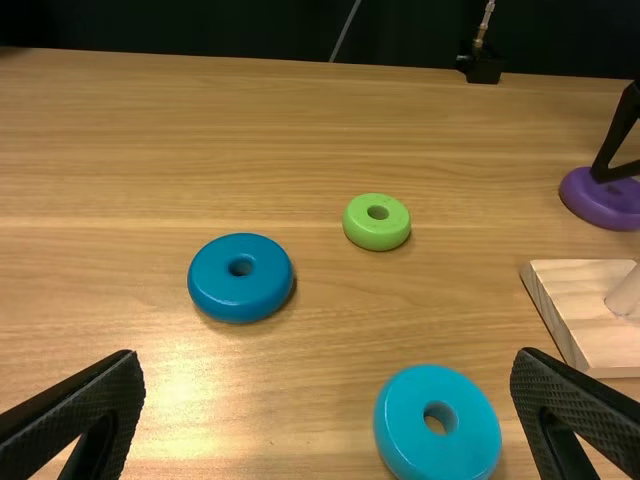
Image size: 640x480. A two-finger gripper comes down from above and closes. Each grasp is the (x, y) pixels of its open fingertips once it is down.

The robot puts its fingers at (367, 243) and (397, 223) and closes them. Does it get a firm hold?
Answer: No

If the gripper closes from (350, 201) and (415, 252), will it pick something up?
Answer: Yes

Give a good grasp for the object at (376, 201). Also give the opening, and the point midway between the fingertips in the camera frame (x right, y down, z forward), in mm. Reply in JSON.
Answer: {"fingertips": [[330, 217], [421, 238]], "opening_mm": 73, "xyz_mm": [41, -8, 308]}

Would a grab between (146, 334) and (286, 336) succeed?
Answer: No

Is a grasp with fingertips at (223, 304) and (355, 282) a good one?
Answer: No

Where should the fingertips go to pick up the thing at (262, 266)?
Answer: [[172, 292], [306, 275]]

